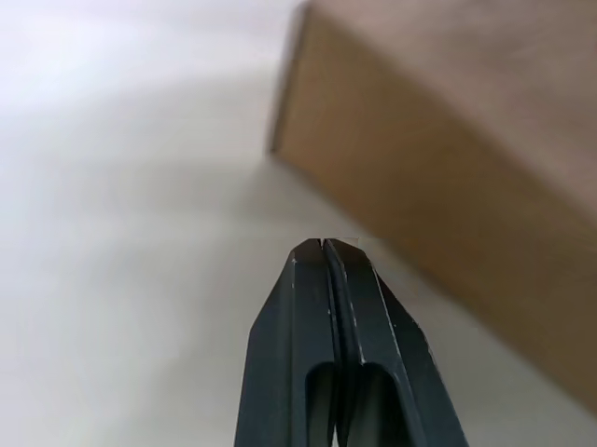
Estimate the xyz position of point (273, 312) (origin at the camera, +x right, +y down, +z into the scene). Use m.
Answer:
(-0.004, 0.016, 0.067)

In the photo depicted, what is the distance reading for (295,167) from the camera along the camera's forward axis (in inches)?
4.23

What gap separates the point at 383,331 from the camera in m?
0.061

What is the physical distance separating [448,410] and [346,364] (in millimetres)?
16

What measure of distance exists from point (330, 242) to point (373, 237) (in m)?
0.027

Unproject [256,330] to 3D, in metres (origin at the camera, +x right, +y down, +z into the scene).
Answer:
(-0.007, 0.019, 0.065)

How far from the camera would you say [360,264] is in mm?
74

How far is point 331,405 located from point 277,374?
0.012 meters

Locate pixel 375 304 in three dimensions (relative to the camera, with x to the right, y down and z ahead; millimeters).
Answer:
(14, 14, 65)

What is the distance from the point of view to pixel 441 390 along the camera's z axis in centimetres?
5.6

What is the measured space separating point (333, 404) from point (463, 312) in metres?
0.052

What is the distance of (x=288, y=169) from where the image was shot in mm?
108

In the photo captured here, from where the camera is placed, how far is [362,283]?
2.71 inches

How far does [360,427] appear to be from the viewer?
61 mm

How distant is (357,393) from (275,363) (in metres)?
0.014

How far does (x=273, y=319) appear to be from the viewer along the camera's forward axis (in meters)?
0.065

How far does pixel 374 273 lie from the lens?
0.072 meters
